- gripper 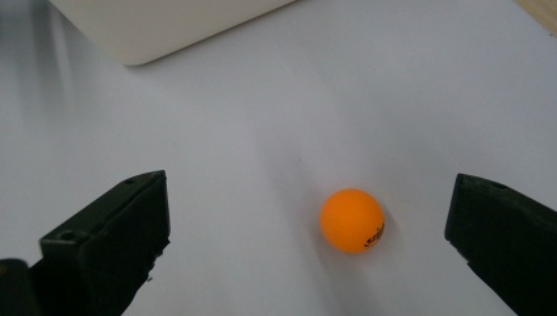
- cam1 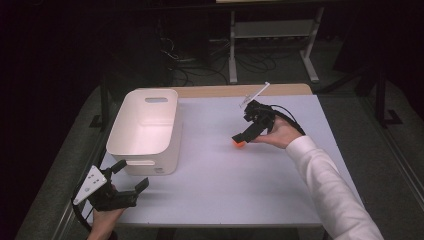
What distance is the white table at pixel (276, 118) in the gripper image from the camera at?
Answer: 9.4 in
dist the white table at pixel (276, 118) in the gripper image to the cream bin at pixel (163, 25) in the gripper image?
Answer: 4.8 in
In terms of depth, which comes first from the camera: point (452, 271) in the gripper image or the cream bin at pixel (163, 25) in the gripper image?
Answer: point (452, 271) in the gripper image
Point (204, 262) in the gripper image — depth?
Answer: 7.9 in
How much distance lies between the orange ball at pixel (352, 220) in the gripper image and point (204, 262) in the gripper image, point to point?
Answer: 4.2 in
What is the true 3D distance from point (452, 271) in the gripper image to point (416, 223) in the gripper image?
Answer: 1.4 in
